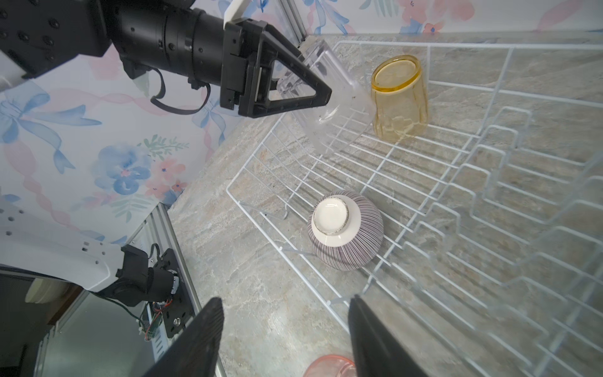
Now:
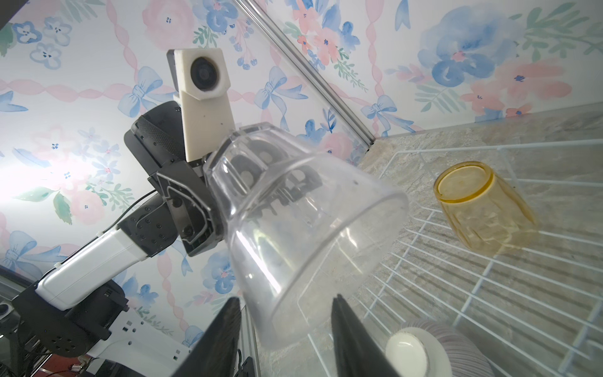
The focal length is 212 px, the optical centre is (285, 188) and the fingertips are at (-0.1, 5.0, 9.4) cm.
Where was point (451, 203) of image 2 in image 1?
[382, 91]
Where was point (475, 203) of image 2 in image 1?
[401, 93]
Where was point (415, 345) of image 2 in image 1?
[339, 204]
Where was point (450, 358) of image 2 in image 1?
[360, 210]
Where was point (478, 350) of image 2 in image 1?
[374, 205]
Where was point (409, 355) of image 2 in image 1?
[334, 211]
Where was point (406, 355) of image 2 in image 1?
[332, 212]
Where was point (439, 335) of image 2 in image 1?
[354, 197]
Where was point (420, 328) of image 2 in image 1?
[341, 195]
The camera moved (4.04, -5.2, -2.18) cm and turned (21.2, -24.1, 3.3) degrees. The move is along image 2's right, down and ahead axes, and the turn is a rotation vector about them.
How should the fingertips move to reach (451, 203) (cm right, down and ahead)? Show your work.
Same point in image 1: (382, 91)
Lens distortion: small, but non-square pixels can throw off triangulation
Depth by eye ≈ 25.4 cm
Right of the camera = (x - centre x) * depth / focal length = (451 - 285) * 25.4 / 212 = 19.9 cm
Down from the camera = (y - centre y) * depth / focal length = (203 - 188) * 25.4 / 212 = 1.8 cm
From the fingertips = (right, down, depth) - fingertips = (19.9, 1.8, 25.4) - (-0.1, 5.0, 9.4) = (20.0, -3.2, 16.0) cm
Is that point where the fingertips would close? no
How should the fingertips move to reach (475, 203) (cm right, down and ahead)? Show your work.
Same point in image 1: (401, 93)
Lens distortion: small, but non-square pixels can throw off triangulation
Depth by eye ≈ 24.0 cm
Right of the camera ≈ 21.7 cm
Down from the camera ≈ 1.6 cm
From the fingertips = (right, down, depth) - fingertips = (21.7, 1.6, 24.0) - (-0.1, 5.0, 9.4) = (21.8, -3.4, 14.6) cm
Is that point where the fingertips would close? no
